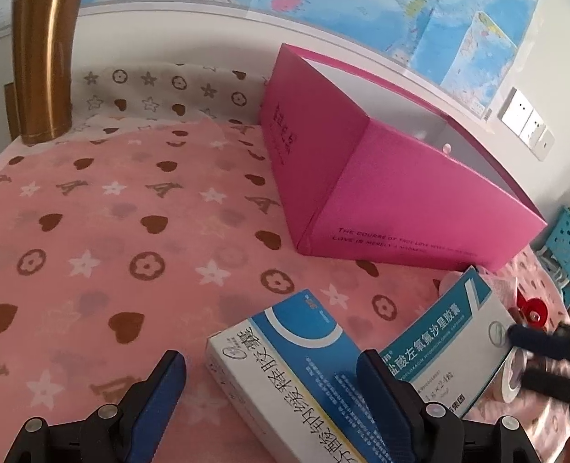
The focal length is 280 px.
**Less than 0.65 m between the lens and the spot at [358, 59]? Write 1 for yes and 0 for no.**
1

**Which has the lower depth value, the spot at [354, 253] or the open pink storage box at [400, 195]?**
the open pink storage box at [400, 195]

**Is the separation between the spot at [200, 174] and the camera under 0.5 m? Write 1 for yes and 0 for no.**
1

**How far is the spot at [86, 93] from me, looking through this camera, in metres?**
about 0.259 m

